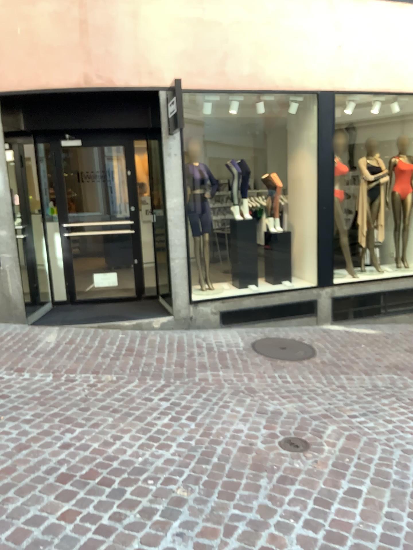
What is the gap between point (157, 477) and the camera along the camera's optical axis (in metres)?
2.48

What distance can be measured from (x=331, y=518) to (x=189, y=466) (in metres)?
0.81

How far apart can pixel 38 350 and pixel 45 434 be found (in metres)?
1.81

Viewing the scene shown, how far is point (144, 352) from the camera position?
4.79 meters

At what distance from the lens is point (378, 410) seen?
3.54 m

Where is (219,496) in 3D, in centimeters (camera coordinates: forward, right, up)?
(233, 6, -112)

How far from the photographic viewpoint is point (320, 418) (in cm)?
334

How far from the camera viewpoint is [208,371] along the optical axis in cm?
430

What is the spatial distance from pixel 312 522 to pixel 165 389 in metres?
1.86

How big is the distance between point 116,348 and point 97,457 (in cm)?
224

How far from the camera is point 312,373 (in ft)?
14.4

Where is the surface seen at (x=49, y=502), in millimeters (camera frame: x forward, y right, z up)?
(2230, -759, -1105)

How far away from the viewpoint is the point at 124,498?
2.28 metres

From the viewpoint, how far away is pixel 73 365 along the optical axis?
13.9 feet

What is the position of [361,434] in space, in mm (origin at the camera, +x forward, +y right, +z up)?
(3117, 1036, -1081)

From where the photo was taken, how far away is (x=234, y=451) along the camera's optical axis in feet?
9.22
